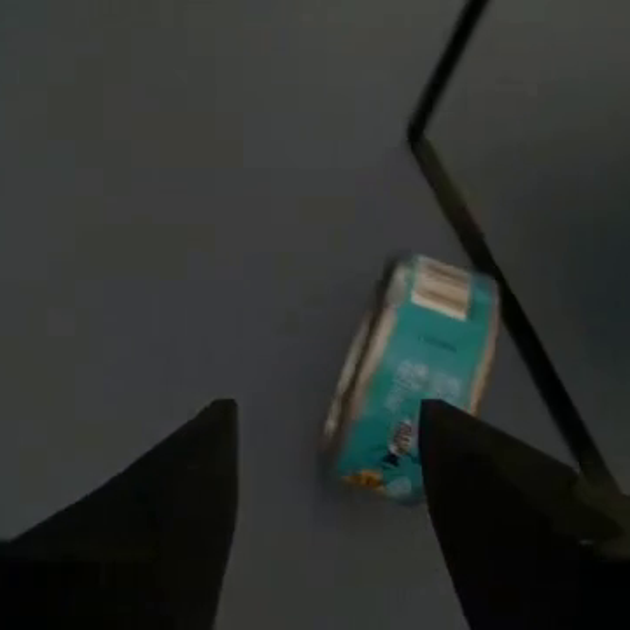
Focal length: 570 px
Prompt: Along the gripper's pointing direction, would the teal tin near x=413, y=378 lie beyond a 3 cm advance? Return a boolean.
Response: True

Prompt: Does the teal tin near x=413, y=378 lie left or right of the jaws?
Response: Right, judging by the image.

